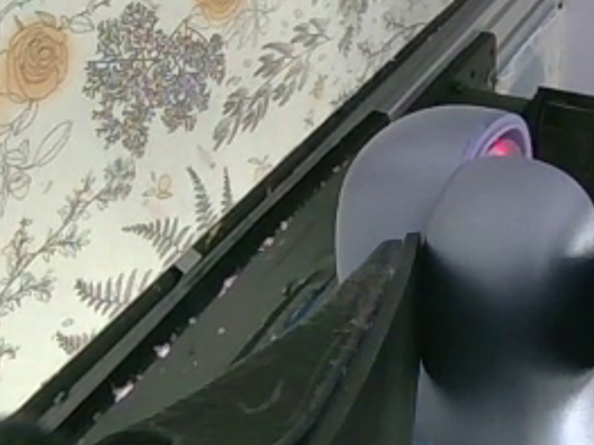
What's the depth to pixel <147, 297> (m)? 0.43 metres
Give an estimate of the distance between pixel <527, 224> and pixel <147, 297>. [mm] 315 millimetres
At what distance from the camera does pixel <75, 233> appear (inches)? 15 inches
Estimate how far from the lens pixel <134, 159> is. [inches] 16 inches
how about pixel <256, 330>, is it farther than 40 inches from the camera no
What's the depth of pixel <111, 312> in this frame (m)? 0.41 metres
